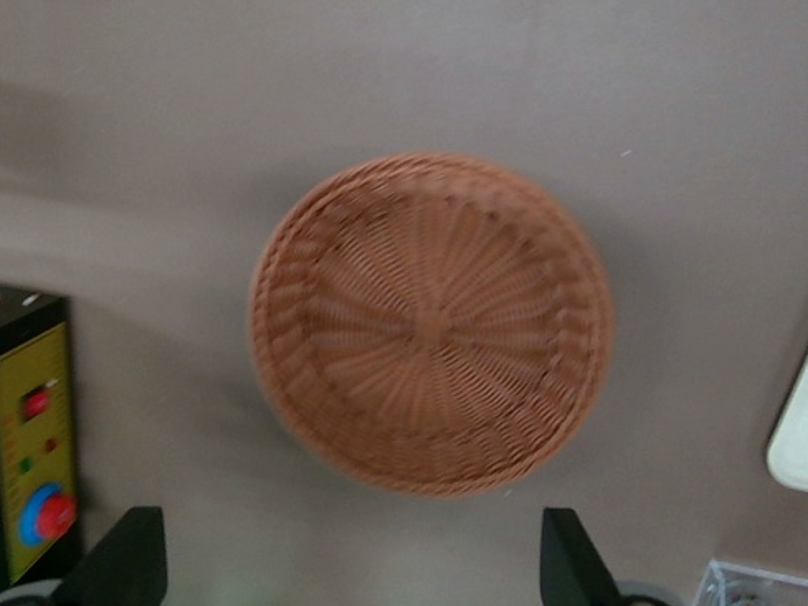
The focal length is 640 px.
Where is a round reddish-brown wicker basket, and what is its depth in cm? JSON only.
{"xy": [432, 322], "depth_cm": 55.8}
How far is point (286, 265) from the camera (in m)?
0.53
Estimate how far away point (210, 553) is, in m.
0.69
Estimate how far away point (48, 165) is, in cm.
56.9
